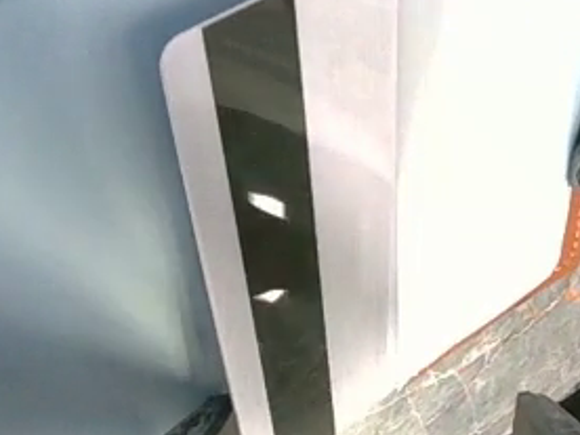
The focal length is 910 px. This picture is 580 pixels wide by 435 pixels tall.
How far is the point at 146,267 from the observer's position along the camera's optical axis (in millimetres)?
125

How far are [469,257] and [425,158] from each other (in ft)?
0.101

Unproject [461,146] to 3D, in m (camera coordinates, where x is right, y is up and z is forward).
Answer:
(0.028, 0.012, 0.150)

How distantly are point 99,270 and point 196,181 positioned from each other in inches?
0.70

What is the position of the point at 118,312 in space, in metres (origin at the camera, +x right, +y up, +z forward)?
(-0.023, -0.013, 0.125)

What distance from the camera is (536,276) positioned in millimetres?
188

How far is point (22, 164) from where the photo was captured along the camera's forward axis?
0.107m

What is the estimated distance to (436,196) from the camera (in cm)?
15.1

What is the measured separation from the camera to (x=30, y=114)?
10.5 cm

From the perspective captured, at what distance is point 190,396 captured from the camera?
0.139 metres

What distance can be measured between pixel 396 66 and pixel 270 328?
4.4cm

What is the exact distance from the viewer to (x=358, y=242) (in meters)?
0.141

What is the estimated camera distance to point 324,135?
12.5cm

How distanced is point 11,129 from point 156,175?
0.021 m

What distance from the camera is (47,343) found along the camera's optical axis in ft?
0.392

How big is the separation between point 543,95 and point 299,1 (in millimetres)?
62

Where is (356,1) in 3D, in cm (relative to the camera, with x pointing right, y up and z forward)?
(0.9, 2.7, 11.8)

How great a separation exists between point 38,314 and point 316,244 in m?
0.040
